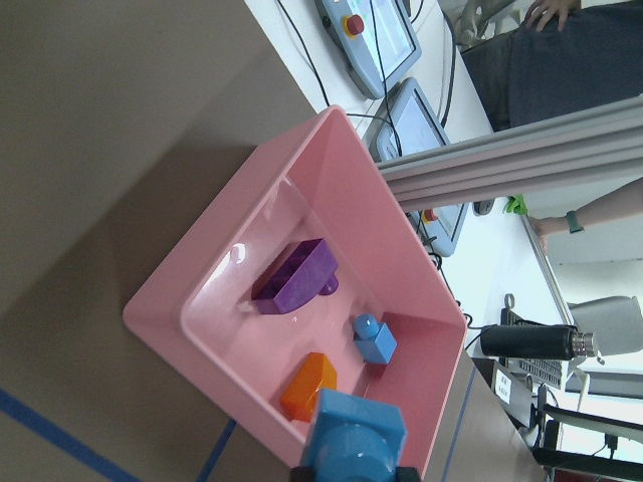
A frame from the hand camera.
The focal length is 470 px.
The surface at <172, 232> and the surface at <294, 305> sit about 5.2 inches from each other.
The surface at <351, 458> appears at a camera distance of 5.7 inches.
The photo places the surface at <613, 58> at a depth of 41.8 inches.
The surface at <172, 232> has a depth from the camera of 15.5 inches.
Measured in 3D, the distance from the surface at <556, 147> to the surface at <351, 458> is 15.0 inches.
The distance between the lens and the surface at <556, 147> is 16.8 inches.
